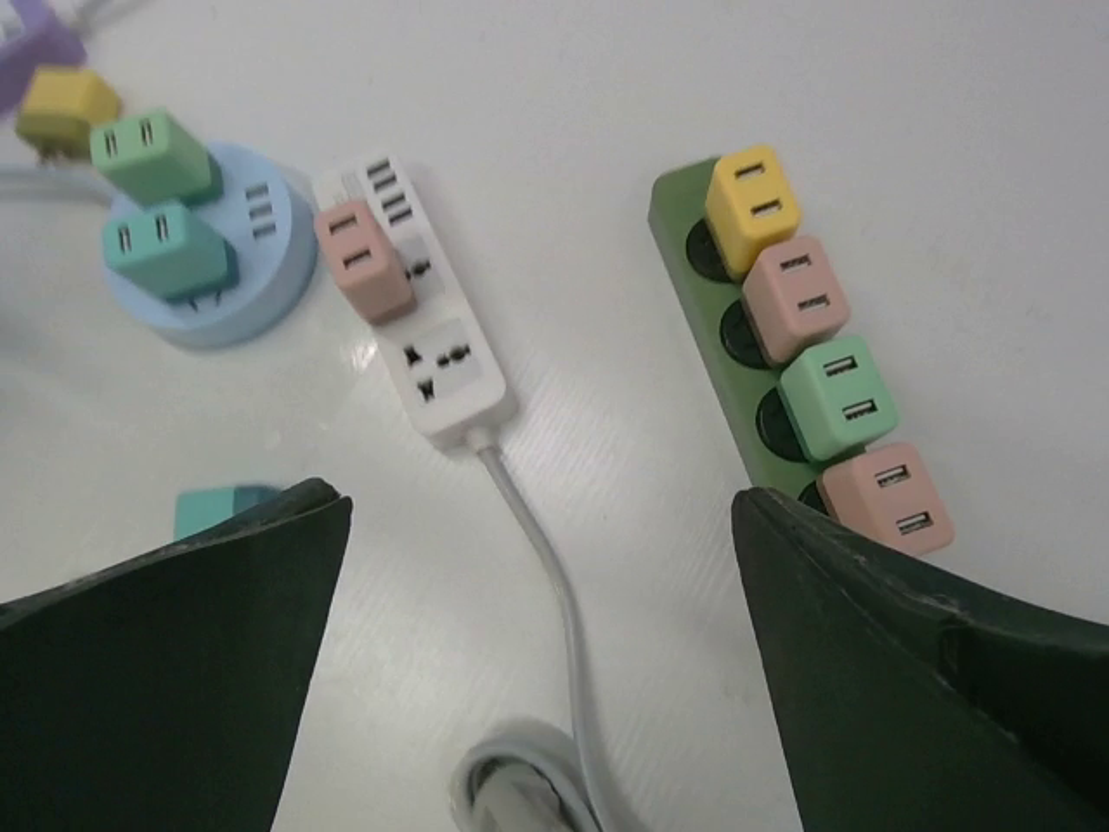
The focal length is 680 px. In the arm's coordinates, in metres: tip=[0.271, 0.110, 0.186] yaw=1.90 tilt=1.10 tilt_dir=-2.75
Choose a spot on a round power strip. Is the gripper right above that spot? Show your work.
Round power strip: at (260, 215)
Where the gripper would land: (584, 536)
Gap right in the image ~ -0.165 m
Gap up in the image ~ 0.160 m
Image right, in the arm's axes = (cos(yaw), sin(yaw)) = (cos(1.90), sin(1.90)) = (-0.323, 0.946)
Image up, in the arm's axes = (-sin(yaw), cos(yaw)) = (-0.946, -0.323)
Move = gap right * image right + gap up * image up = -0.165 * (-0.323, 0.946) + 0.160 * (-0.946, -0.323) = (-0.098, -0.208) m
Goal = tip + move = (0.271, 0.110) + (-0.098, -0.208) = (0.173, -0.098) m
Distance to move = sqrt((-0.098)**2 + (-0.208)**2) = 0.230 m
Lined up (within 0.02 m)? 0.230 >= 0.02, so no
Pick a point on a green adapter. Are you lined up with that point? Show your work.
Green adapter: at (837, 399)
Where the gripper would land: (584, 536)
Gap right in the image ~ 0.097 m
Gap up in the image ~ 0.046 m
Image right, in the arm's axes = (cos(yaw), sin(yaw)) = (cos(1.90), sin(1.90)) = (-0.323, 0.946)
Image up, in the arm's axes = (-sin(yaw), cos(yaw)) = (-0.946, -0.323)
Move = gap right * image right + gap up * image up = 0.097 * (-0.323, 0.946) + 0.046 * (-0.946, -0.323) = (-0.075, 0.077) m
Goal = tip + move = (0.271, 0.110) + (-0.075, 0.077) = (0.196, 0.187) m
Distance to move = sqrt((-0.075)**2 + 0.077**2) = 0.107 m
Lined up (within 0.02 m)? 0.107 >= 0.02, so no
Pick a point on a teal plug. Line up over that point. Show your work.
Teal plug: at (163, 247)
Where the gripper would land: (584, 536)
Gap right in the image ~ -0.182 m
Gap up in the image ~ 0.121 m
Image right, in the arm's axes = (cos(yaw), sin(yaw)) = (cos(1.90), sin(1.90)) = (-0.323, 0.946)
Image up, in the arm's axes = (-sin(yaw), cos(yaw)) = (-0.946, -0.323)
Move = gap right * image right + gap up * image up = -0.182 * (-0.323, 0.946) + 0.121 * (-0.946, -0.323) = (-0.056, -0.211) m
Goal = tip + move = (0.271, 0.110) + (-0.056, -0.211) = (0.215, -0.101) m
Distance to move = sqrt((-0.056)**2 + (-0.211)**2) = 0.218 m
Lined up before the move (within 0.02 m)? 0.218 >= 0.02, so no
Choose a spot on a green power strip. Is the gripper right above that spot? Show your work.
Green power strip: at (711, 299)
Where the gripper would land: (584, 536)
Gap right in the image ~ 0.060 m
Gap up in the image ~ 0.106 m
Image right, in the arm's axes = (cos(yaw), sin(yaw)) = (cos(1.90), sin(1.90)) = (-0.323, 0.946)
Image up, in the arm's axes = (-sin(yaw), cos(yaw)) = (-0.946, -0.323)
Move = gap right * image right + gap up * image up = 0.060 * (-0.323, 0.946) + 0.106 * (-0.946, -0.323) = (-0.120, 0.023) m
Goal = tip + move = (0.271, 0.110) + (-0.120, 0.023) = (0.151, 0.133) m
Distance to move = sqrt((-0.120)**2 + 0.023**2) = 0.122 m
Lined up (within 0.02 m)? 0.122 >= 0.02, so no
